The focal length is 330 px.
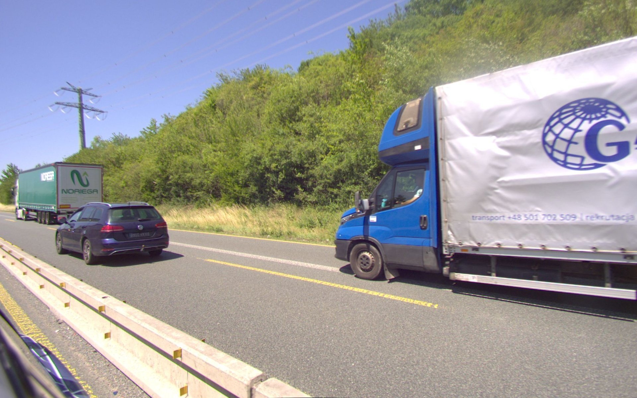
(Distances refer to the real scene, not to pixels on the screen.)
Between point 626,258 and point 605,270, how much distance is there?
0.51 metres

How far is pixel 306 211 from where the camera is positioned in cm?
1604

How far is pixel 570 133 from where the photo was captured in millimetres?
3932

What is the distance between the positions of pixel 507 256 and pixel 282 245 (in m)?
7.21

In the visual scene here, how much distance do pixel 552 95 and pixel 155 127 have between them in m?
52.6

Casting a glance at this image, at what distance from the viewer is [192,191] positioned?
969 inches

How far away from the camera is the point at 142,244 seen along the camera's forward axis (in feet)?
20.1

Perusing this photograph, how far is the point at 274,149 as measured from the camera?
16891mm

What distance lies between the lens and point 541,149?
14.0 ft

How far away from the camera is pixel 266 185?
18.2 m

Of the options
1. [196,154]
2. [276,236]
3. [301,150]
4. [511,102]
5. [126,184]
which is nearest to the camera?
[511,102]

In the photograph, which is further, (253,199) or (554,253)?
(253,199)

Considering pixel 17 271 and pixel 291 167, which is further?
pixel 291 167

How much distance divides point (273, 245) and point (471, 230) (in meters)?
7.11

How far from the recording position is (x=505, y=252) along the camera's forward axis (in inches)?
178

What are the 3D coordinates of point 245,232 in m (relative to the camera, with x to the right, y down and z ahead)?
(-2.98, 1.46, 14.51)

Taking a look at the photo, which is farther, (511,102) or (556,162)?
(511,102)

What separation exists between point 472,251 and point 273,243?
7.48 metres

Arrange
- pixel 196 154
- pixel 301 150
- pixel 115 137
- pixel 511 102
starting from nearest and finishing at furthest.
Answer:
pixel 511 102
pixel 301 150
pixel 196 154
pixel 115 137

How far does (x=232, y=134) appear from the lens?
19.9 metres

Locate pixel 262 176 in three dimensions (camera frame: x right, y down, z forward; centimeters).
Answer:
(-281, -116, 1822)

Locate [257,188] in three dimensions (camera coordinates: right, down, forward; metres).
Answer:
(-3.18, -0.53, 18.77)

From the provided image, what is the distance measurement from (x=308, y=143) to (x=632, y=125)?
13.5 metres
